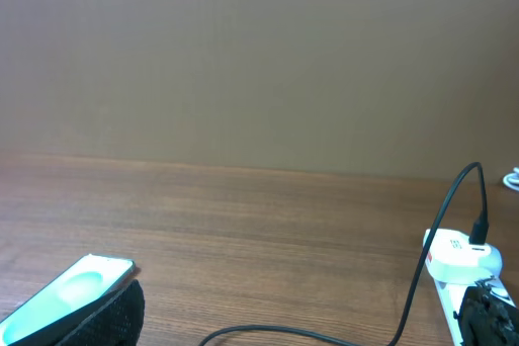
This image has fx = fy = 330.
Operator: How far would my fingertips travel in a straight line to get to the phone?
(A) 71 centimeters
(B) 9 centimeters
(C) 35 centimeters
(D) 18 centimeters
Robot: C
